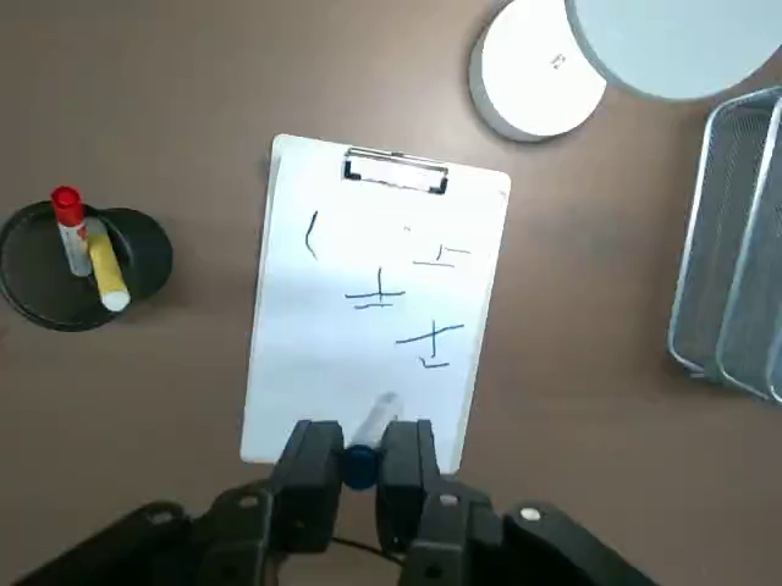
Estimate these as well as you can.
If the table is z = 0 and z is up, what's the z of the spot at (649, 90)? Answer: Approximately 22.1 cm.
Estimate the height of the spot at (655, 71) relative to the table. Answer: Approximately 22.2 cm.
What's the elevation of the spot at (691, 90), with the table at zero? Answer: Approximately 22.3 cm.
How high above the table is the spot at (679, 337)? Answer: Approximately 4.9 cm.
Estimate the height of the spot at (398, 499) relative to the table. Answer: Approximately 33.9 cm.
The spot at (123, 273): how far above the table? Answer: Approximately 8.5 cm.
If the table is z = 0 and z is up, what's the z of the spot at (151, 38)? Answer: Approximately 0.0 cm.
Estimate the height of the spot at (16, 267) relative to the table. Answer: Approximately 8.5 cm.
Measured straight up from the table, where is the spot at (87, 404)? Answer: Approximately 0.0 cm.
